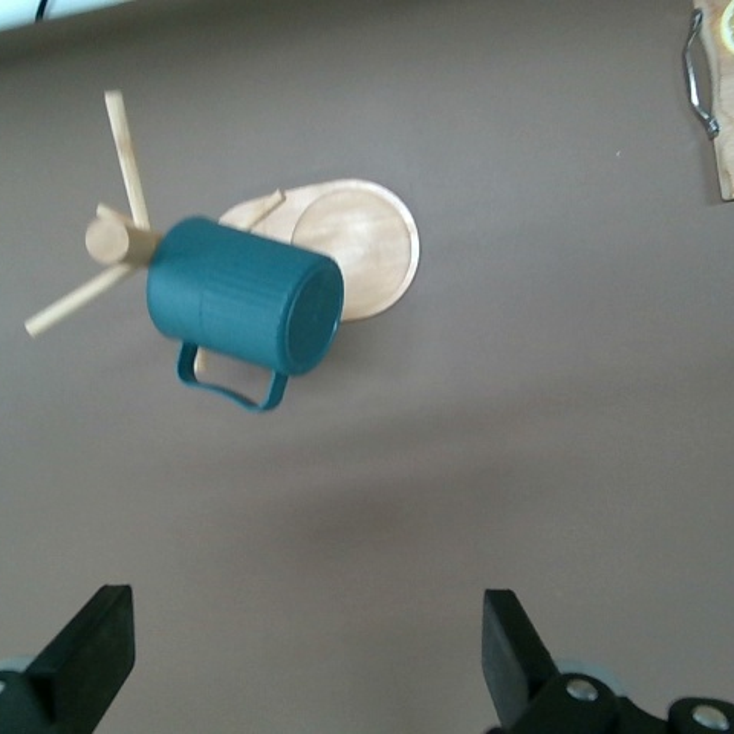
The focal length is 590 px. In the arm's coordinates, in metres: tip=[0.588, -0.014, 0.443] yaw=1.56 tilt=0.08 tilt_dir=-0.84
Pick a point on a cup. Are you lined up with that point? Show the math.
Cup: at (243, 297)
Spot straight below the gripper: (365, 371)
Offset right in the picture ≈ -0.062 m
Offset up in the picture ≈ 0.080 m
Picture right, in the arm's axes = (cos(yaw), sin(yaw)) = (cos(1.56), sin(1.56)) = (0.011, 1.000)
Picture up, in the arm's axes = (-sin(yaw), cos(yaw)) = (-1.000, 0.011)
Move = offset right * picture right + offset up * picture up = -0.062 * (0.011, 1.000) + 0.080 * (-1.000, 0.011) = (-0.081, -0.061) m
New position = tip + move = (0.588, -0.014) + (-0.081, -0.061) = (0.507, -0.075) m
Length of the move = sqrt((-0.081)^2 + (-0.061)^2) = 0.101 m
Lined up (within 0.02 m)? 0.101 >= 0.02, so no
